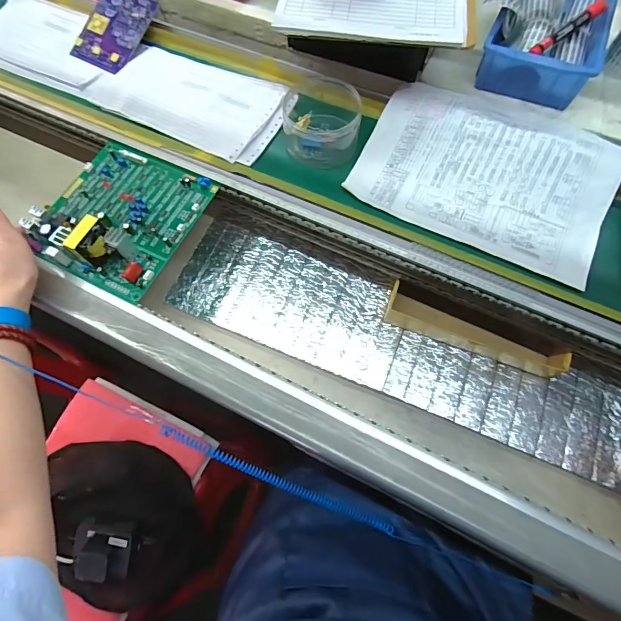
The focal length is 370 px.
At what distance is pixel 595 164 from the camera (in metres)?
0.43

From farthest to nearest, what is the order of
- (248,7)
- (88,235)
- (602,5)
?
(248,7)
(602,5)
(88,235)

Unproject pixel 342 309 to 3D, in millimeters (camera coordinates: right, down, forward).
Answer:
(44, -2, 518)

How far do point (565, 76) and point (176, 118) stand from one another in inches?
18.92

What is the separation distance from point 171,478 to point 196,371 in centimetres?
30.7

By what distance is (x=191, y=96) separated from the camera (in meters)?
0.51

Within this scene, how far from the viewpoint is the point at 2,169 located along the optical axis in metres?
0.62

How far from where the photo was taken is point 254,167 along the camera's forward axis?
47.4 centimetres

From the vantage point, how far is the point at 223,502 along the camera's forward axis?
2.157ft

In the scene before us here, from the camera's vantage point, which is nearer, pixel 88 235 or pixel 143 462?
pixel 88 235

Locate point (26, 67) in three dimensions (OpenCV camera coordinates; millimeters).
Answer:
(-423, -362, 551)

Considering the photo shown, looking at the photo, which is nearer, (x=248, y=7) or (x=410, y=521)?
(x=410, y=521)

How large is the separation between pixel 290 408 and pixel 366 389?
144 mm

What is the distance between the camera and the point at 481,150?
0.46m

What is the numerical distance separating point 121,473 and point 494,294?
56.3 centimetres

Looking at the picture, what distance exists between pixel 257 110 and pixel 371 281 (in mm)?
284

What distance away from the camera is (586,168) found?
0.43 meters

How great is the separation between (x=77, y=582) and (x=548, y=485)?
62.2cm

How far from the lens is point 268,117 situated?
0.50 m

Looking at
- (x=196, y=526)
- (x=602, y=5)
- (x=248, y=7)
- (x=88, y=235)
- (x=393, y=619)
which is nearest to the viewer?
(x=393, y=619)

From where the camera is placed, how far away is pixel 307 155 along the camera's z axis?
485mm

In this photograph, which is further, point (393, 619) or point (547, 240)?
point (547, 240)

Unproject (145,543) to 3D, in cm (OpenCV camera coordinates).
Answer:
(-24.5, 34.5, 56.4)
